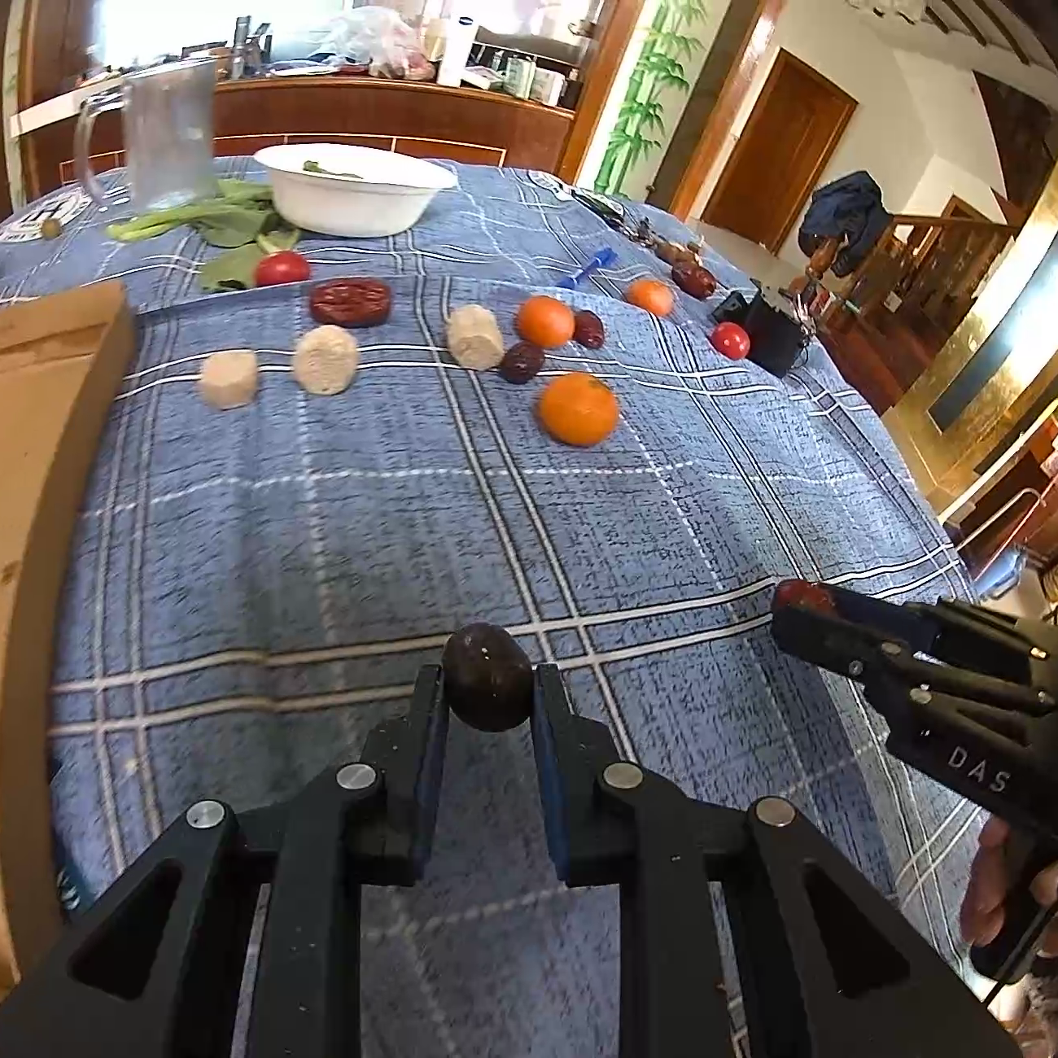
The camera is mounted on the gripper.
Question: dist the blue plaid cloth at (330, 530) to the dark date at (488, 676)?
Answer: Around 3.6 in.

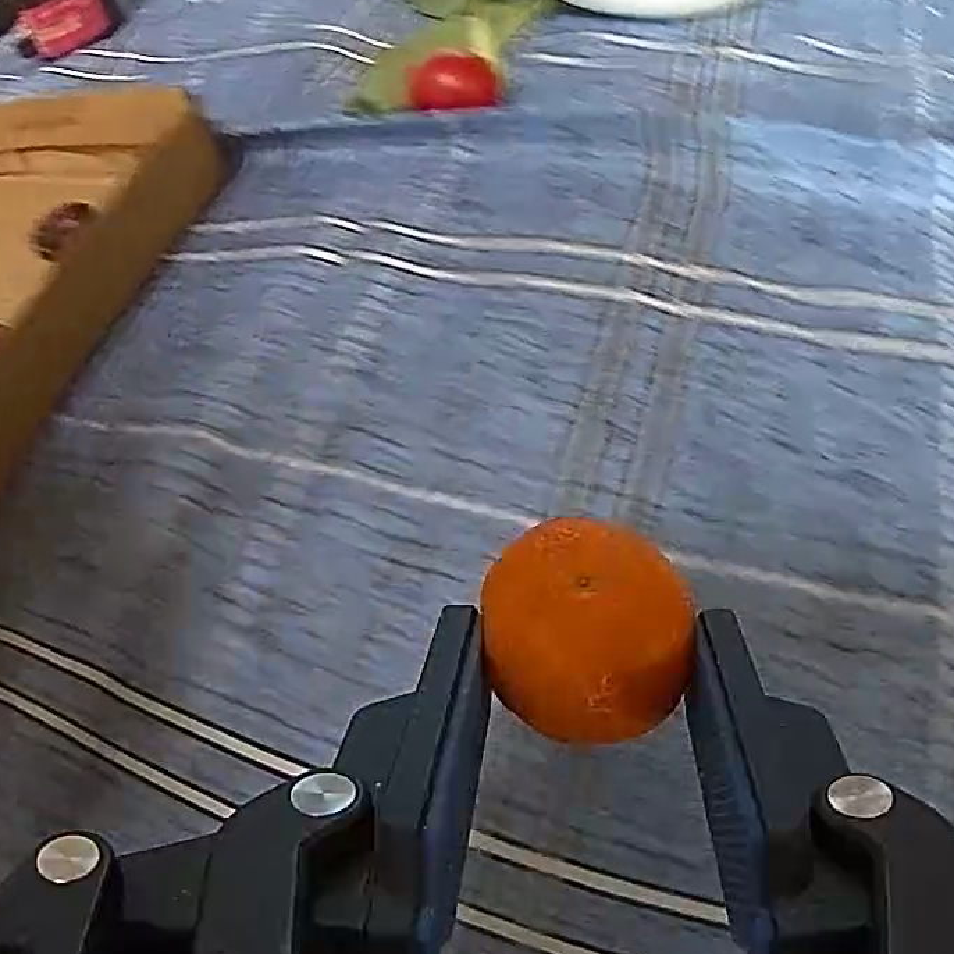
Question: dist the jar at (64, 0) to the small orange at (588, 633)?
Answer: Around 19.0 in.

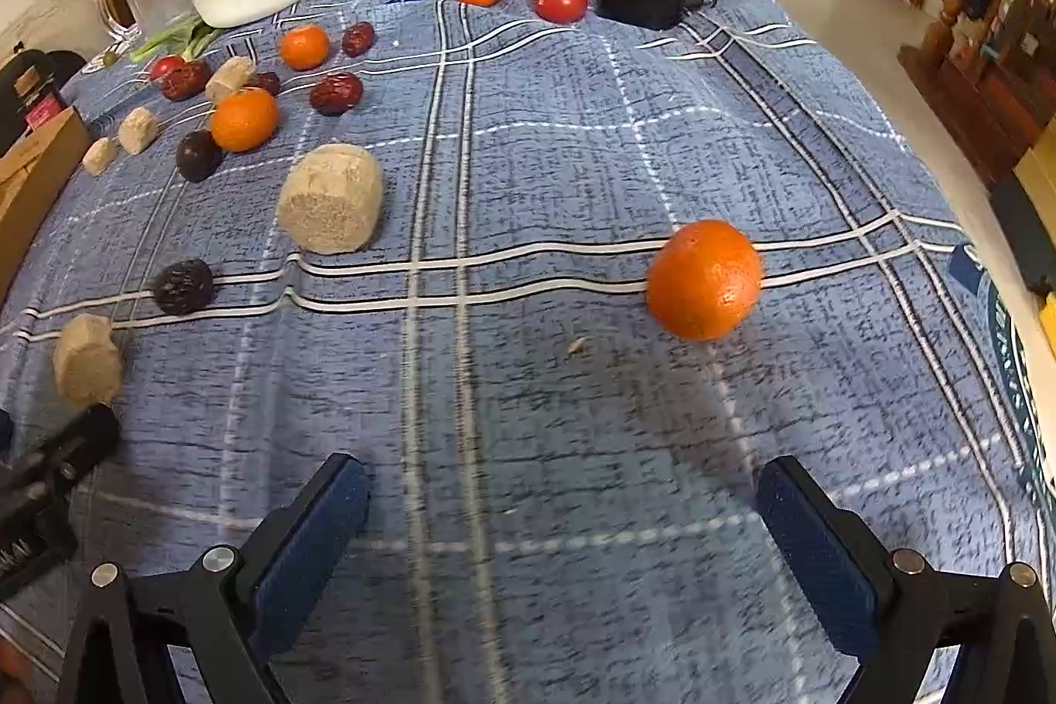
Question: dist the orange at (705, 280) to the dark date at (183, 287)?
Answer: Around 6.7 in.

